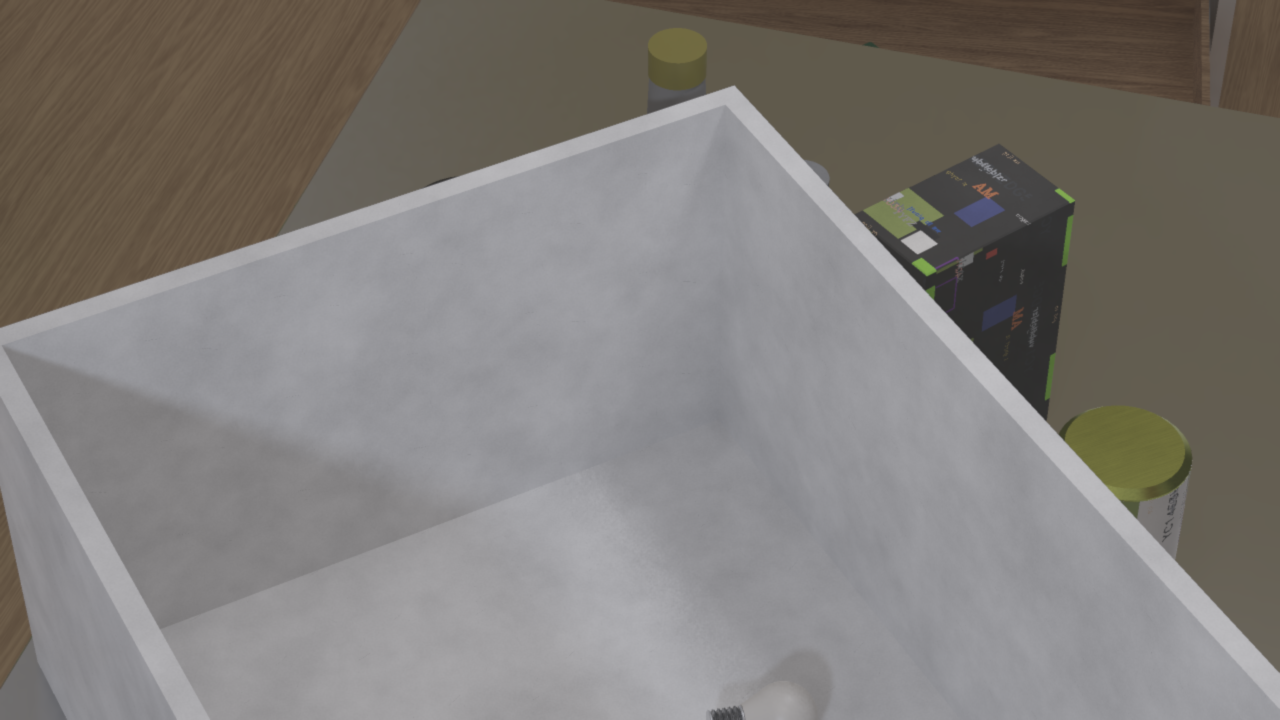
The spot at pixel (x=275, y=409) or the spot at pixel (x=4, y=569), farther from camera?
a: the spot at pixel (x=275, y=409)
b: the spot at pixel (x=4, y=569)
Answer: b
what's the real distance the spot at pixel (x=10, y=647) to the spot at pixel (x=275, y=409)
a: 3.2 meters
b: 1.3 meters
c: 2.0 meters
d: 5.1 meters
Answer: b
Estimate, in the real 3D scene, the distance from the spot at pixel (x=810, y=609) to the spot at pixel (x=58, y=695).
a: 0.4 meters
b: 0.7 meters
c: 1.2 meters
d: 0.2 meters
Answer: a
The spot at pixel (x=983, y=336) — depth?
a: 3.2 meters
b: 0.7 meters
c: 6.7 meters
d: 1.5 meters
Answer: d
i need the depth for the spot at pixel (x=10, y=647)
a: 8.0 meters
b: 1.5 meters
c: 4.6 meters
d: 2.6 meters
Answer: d
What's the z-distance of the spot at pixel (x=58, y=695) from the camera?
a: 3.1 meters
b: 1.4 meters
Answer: b
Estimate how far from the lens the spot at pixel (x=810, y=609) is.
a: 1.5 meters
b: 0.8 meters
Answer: a
